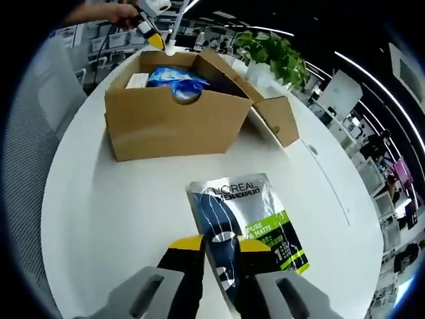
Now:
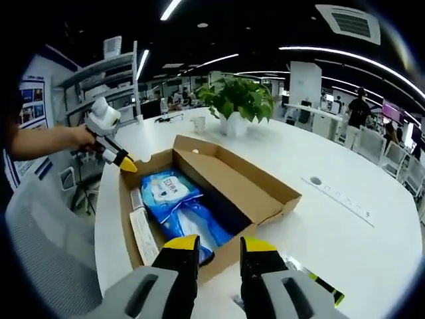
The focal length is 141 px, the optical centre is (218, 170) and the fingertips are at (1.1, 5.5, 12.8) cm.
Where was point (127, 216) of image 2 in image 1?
[127, 78]
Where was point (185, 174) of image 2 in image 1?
[199, 75]
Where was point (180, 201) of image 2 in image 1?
[186, 79]
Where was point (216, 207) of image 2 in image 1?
[219, 90]
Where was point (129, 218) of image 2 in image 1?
[130, 78]
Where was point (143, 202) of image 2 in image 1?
[148, 79]
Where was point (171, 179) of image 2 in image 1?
[184, 75]
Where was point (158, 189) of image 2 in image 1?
[167, 76]
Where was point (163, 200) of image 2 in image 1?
[168, 79]
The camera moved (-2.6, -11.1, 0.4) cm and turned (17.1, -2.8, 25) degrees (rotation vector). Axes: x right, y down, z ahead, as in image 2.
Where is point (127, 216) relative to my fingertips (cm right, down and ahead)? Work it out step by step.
In image 1: (127, 78)
Lens distortion: too large to triangulate
Estimated depth ≈ 19.3 cm
Right of the camera ≈ -15.6 cm
Down from the camera ≈ 7.8 cm
Offset = (right, down, depth) - fingertips = (-15.6, 7.8, 19.3) - (1.1, 5.5, 12.8) = (-16.7, 2.3, 6.5) cm
Between the fingers? no
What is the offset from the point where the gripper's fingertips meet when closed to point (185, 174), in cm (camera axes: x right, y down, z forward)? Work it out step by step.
In image 1: (199, 75)
Lens distortion: too large to triangulate
Estimated depth ≈ 31.8 cm
Right of the camera ≈ -7.7 cm
Down from the camera ≈ 0.9 cm
Offset = (right, down, depth) - fingertips = (-7.7, 0.9, 31.8) - (1.1, 5.5, 12.8) = (-8.8, -4.6, 19.0) cm
Between the fingers? no
